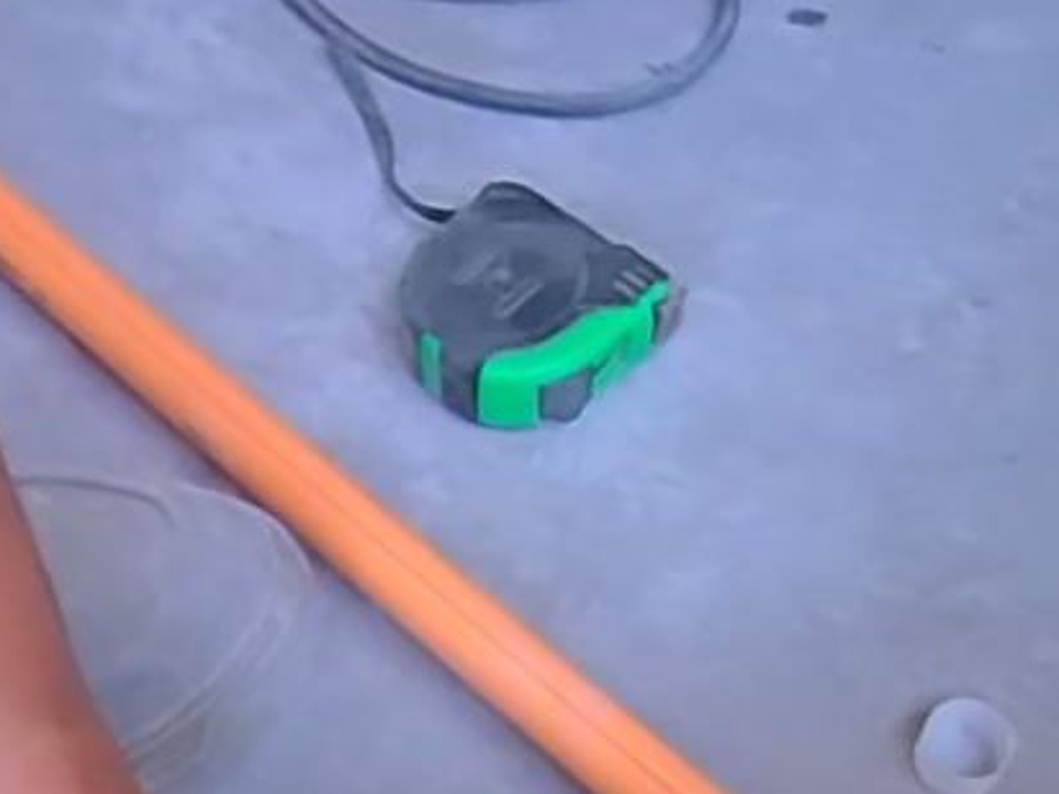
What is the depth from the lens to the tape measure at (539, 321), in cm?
54.3
